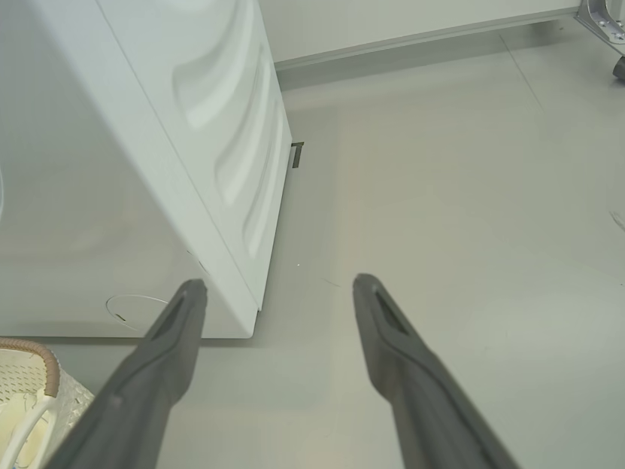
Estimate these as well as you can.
I'd like to know which is nearer the camera: the washing machine seen at (101, 159) or point (602, 361). Tell me briefly.
=> The washing machine seen at (101, 159) is the nearer one.
I'd like to know which is nearer the camera: point (515, 298) or point (72, 264). Tell me briefly.
=> Point (72, 264) is the nearer one.
I'd like to know which is nearer the camera: point (555, 301) or point (47, 236). Tell me briefly.
=> Point (47, 236) is the nearer one.
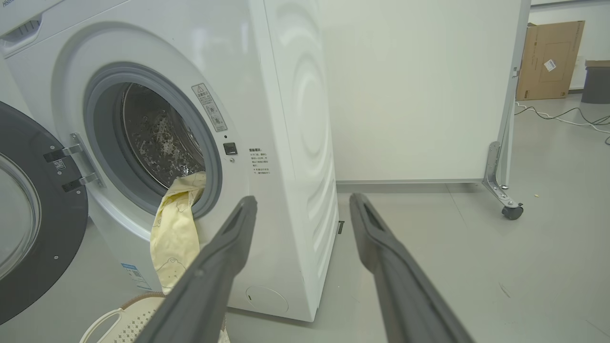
I'd like to know which is nearer the camera: the castered panel seen at (419, 95) or point (130, 227). Tell me briefly.
=> Point (130, 227) is the nearer one.
I'd like to know which is nearer the camera: point (469, 19) or point (111, 241). Tell me briefly.
=> Point (111, 241) is the nearer one.
I'd like to know which is nearer the camera: point (269, 209) or point (275, 308). Tell me briefly.
=> Point (269, 209) is the nearer one.
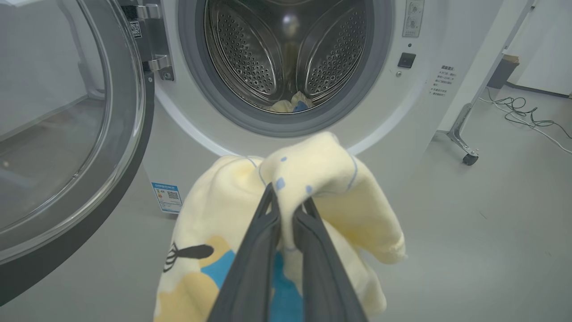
I'd like to know which is nearer the camera: point (149, 160) or point (433, 32). Tell me briefly.
=> Point (433, 32) is the nearer one.
I'd like to know which is nearer the camera: point (477, 116) or point (514, 96). Tell me briefly.
=> Point (477, 116) is the nearer one.
I'd like to know which is nearer the camera: point (271, 125) or point (94, 266). Tell me briefly.
=> Point (271, 125) is the nearer one.
